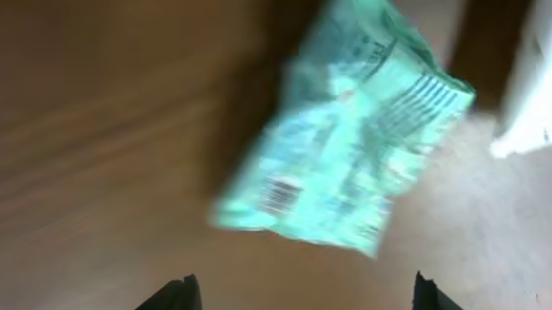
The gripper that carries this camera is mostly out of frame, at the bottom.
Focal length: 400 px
Are my finger tips less than 0.04 m off from the packet at (342, 152)?
Answer: Nope
